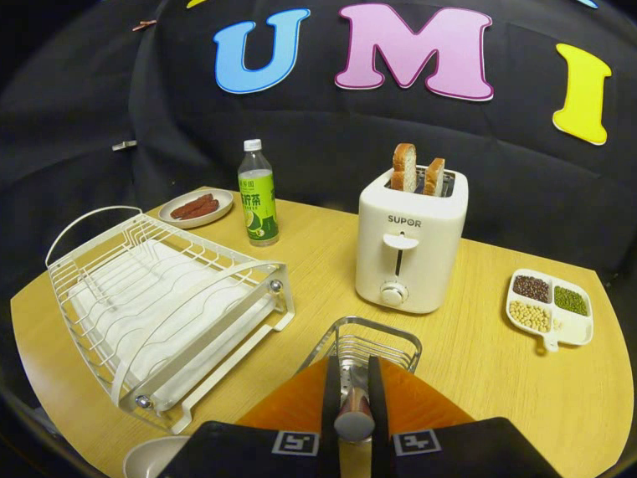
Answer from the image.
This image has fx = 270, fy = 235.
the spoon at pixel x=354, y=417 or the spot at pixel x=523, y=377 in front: The spoon at pixel x=354, y=417
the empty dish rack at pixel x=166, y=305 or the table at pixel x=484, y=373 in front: The table
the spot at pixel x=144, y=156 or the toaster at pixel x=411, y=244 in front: The toaster at pixel x=411, y=244
